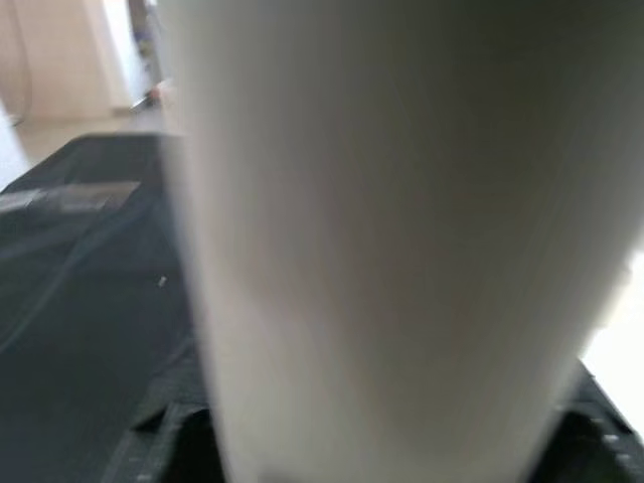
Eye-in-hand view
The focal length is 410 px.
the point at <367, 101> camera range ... 0.045 m
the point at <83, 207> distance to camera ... 0.460 m
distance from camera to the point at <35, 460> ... 0.217 m
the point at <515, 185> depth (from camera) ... 0.045 m
